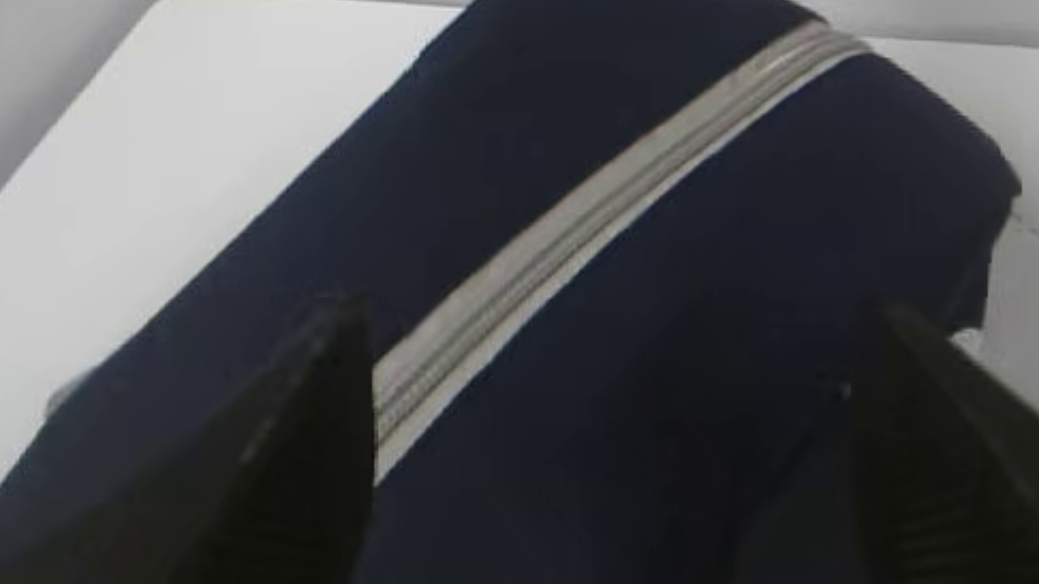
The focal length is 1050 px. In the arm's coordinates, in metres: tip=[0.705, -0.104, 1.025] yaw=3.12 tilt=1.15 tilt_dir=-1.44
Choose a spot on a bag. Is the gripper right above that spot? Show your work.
Bag: pixel (633, 388)
Spot straight below the gripper: (719, 551)
Gap right in the picture ~ -0.010 m
Gap up in the picture ~ 0.024 m
Picture right, in the arm's axes = (cos(yaw), sin(yaw)) = (cos(3.12), sin(3.12)) = (-1.000, 0.022)
Picture up, in the arm's axes = (-sin(yaw), cos(yaw)) = (-0.022, -1.000)
Move = gap right * picture right + gap up * picture up = -0.010 * (-1.000, 0.022) + 0.024 * (-0.022, -1.000) = (0.009, -0.024) m
Target = tip + move = (0.705, -0.104) + (0.009, -0.024) = (0.714, -0.128) m
Length of the move = sqrt(0.009**2 + (-0.024)**2) = 0.026 m
Lined up (within 0.02 m)? 0.026 >= 0.02, so no
